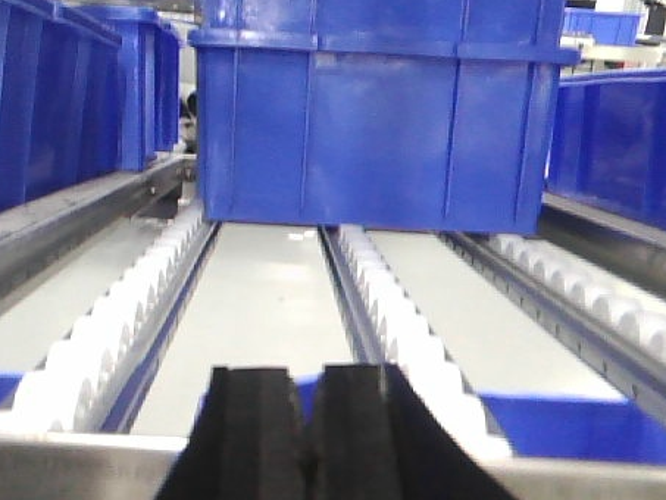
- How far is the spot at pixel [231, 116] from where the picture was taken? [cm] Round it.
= 66
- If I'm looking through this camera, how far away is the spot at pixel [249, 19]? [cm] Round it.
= 66
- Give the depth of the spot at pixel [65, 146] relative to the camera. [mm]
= 668
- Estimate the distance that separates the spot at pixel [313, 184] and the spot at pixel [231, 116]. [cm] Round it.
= 10
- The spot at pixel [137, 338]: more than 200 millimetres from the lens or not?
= yes
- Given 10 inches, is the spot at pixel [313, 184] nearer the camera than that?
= no
